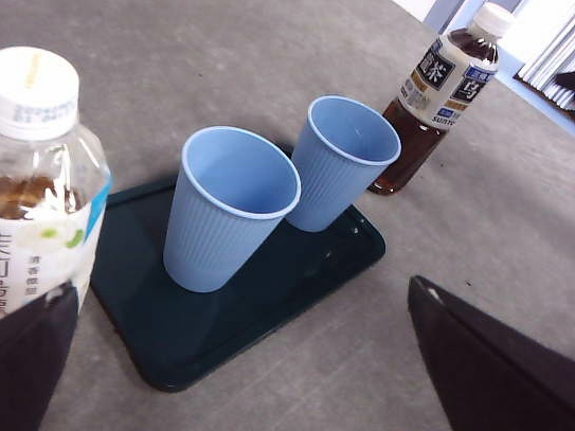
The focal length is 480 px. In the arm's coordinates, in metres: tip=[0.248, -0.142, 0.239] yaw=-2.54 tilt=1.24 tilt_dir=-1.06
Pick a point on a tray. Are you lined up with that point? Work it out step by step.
Tray: at (247, 320)
Going straight down, the gripper lands: below the picture
Gap right in the picture ≈ 0.059 m
Gap up in the picture ≈ 0.134 m
Picture right, in the arm's axes = (cos(yaw), sin(yaw)) = (cos(-2.54), sin(-2.54)) = (-0.824, -0.566)
Picture up, in the arm's axes = (-sin(yaw), cos(yaw)) = (0.566, -0.824)
Move = gap right * picture right + gap up * picture up = 0.059 * (-0.824, -0.566) + 0.134 * (0.566, -0.824) = (0.027, -0.144) m
Target = tip + move = (0.248, -0.142) + (0.027, -0.144) = (0.275, -0.286) m
Length of the move = sqrt(0.027^2 + (-0.144)^2) = 0.147 m
Lined up (within 0.02 m)? 0.147 >= 0.02, so no
